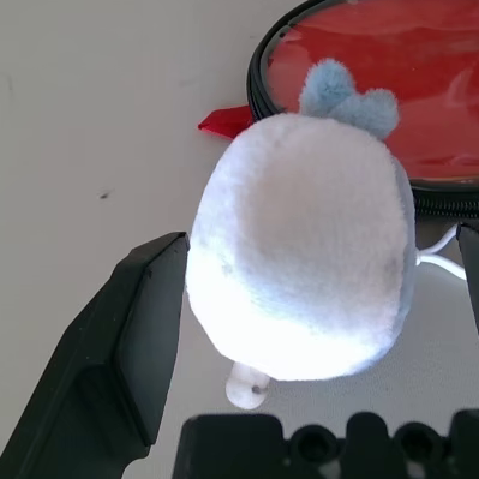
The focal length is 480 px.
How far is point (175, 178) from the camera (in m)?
0.237
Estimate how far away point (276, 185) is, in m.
0.133
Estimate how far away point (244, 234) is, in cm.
12.9
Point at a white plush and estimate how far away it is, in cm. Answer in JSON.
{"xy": [300, 243], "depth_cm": 12.7}
